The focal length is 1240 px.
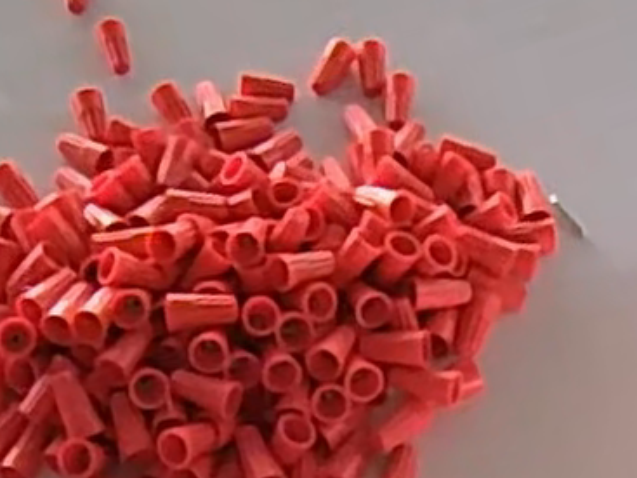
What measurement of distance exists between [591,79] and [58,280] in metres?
0.230

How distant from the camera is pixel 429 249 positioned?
0.412 m

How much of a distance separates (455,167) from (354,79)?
0.212ft

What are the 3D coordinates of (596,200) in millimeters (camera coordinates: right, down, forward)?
(102, -14, 463)

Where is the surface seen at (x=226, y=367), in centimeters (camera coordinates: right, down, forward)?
(-2.9, 4.0, 38.4)

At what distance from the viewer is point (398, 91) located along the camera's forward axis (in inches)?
19.21

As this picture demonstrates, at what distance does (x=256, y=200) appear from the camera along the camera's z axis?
0.431m

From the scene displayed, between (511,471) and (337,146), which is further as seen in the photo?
(337,146)

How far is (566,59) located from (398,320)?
0.529ft

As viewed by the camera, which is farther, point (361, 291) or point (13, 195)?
point (13, 195)

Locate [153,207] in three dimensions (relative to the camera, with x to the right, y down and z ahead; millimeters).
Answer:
(-57, -11, 428)

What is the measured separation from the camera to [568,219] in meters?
0.454

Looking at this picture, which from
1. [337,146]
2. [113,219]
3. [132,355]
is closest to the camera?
[132,355]

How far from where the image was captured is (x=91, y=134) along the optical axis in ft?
1.533

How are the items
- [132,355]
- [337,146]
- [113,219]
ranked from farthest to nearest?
[337,146] > [113,219] > [132,355]

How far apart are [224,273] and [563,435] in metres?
0.122

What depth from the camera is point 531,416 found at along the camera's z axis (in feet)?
1.352

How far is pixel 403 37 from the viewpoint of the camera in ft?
1.672

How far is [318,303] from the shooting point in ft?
1.310

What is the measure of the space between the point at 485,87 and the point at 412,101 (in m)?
0.032

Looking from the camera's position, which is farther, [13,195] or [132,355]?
[13,195]

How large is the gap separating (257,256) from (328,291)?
0.084 ft

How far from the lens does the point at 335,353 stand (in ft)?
1.277
